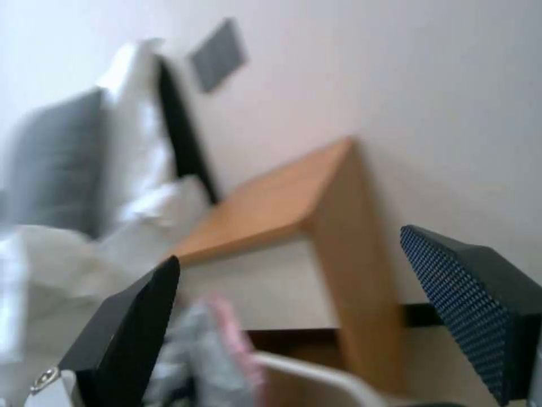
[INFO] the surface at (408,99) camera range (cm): 56.0
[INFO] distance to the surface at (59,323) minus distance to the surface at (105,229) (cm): -26.5
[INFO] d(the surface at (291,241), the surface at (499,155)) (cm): 43.3
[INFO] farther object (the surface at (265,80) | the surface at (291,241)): surface at (265,80)
